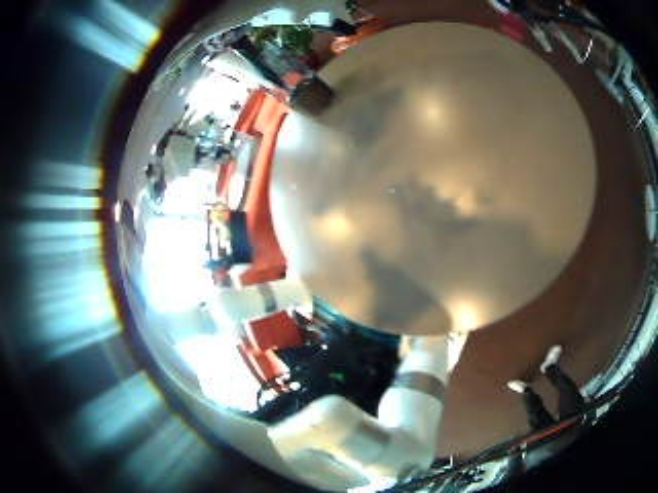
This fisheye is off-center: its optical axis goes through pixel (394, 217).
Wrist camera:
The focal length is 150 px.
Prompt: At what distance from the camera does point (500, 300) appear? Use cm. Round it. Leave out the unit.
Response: 19

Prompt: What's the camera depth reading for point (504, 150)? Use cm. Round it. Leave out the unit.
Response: 20

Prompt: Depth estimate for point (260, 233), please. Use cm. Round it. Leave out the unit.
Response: 80

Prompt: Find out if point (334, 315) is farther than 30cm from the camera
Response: Yes

